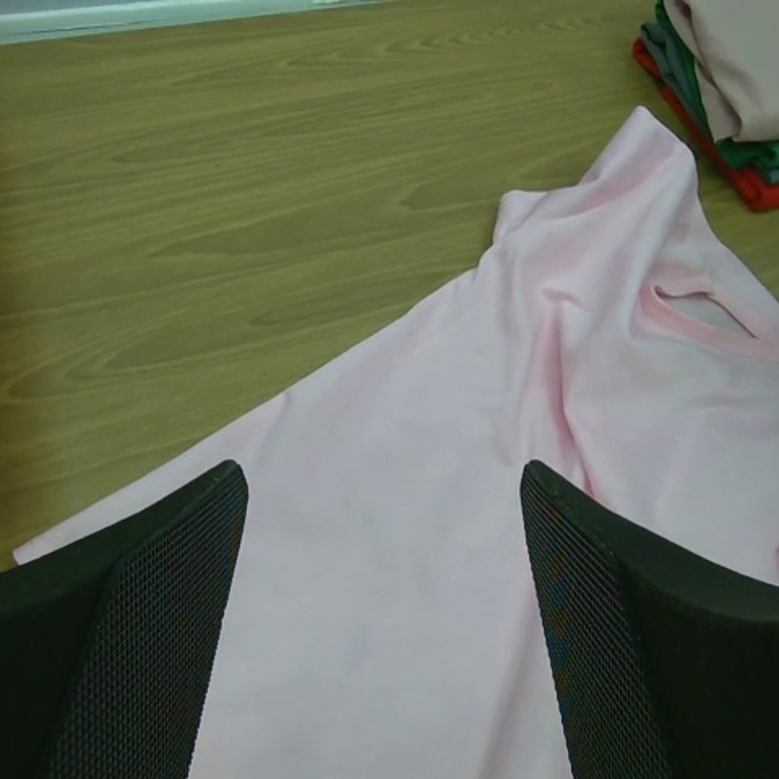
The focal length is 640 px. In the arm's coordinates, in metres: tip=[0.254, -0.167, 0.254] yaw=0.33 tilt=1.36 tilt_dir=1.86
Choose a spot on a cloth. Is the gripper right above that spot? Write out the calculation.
Cloth: at (382, 649)
Going straight down, the gripper lands at: (330, 622)
Offset right in the picture ≈ 0.030 m
Offset up in the picture ≈ -0.014 m
Picture right, in the arm's axes = (cos(yaw), sin(yaw)) = (cos(0.33), sin(0.33)) = (0.946, 0.324)
Picture up, in the arm's axes = (-sin(yaw), cos(yaw)) = (-0.324, 0.946)
Move = offset right × picture right + offset up × picture up = 0.030 × (0.946, 0.324) + (-0.014) × (-0.324, 0.946) = (0.033, -0.004) m
New position = tip + move = (0.254, -0.167) + (0.033, -0.004) = (0.287, -0.171) m
Distance to move = √(0.033² + (-0.004)²) = 0.033 m
Lined up (within 0.02 m)? 0.033 ≥ 0.02, so no
